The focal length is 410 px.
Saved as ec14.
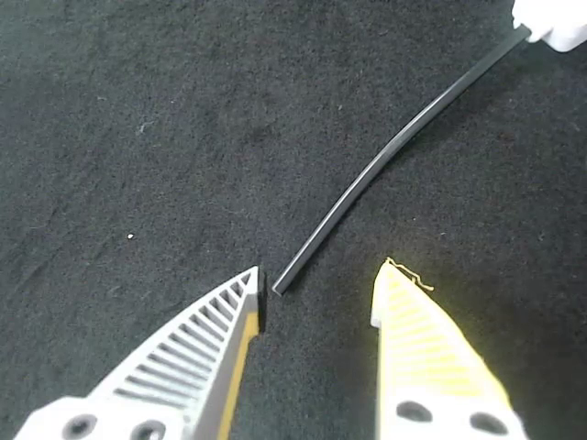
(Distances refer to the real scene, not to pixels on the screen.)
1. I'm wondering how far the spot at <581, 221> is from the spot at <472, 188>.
3.5 cm
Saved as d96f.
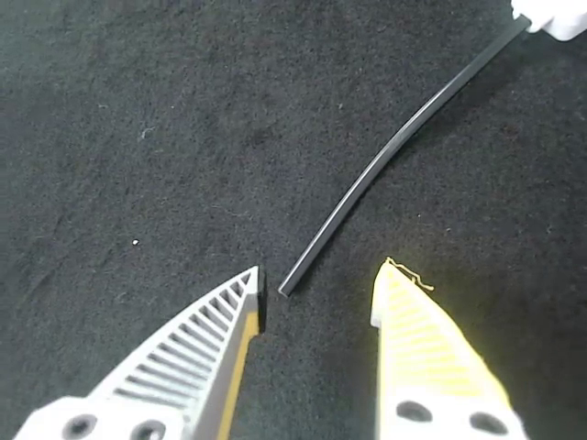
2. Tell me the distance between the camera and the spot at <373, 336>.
14.3 cm
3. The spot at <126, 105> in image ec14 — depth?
20.4 cm
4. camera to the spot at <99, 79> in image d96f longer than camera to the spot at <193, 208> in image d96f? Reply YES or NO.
YES
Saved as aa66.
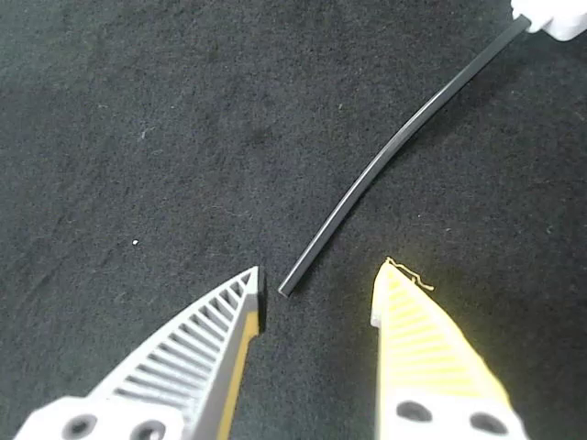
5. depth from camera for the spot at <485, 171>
14.7 cm
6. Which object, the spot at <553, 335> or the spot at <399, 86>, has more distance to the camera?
The spot at <399, 86>
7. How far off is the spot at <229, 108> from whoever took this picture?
18.7 cm
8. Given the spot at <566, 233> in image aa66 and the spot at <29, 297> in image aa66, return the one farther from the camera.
The spot at <29, 297> in image aa66
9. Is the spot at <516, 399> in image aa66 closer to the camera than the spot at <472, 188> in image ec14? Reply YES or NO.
YES
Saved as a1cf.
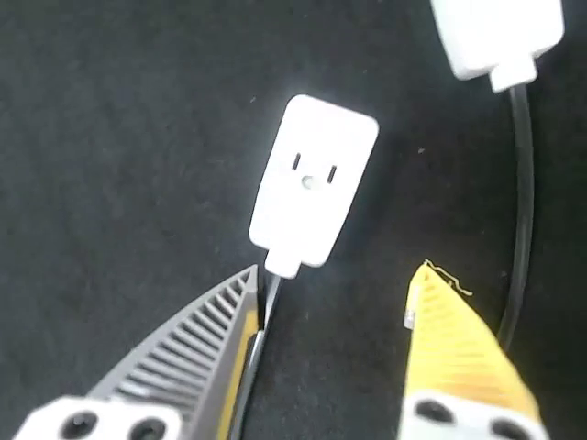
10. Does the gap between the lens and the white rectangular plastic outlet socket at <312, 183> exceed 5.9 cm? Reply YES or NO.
YES
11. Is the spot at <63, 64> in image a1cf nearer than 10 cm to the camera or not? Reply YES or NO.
NO
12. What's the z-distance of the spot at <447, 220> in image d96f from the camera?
14.7 cm
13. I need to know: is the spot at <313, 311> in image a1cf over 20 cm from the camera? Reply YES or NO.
NO
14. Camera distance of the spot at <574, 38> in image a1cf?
13.4 cm
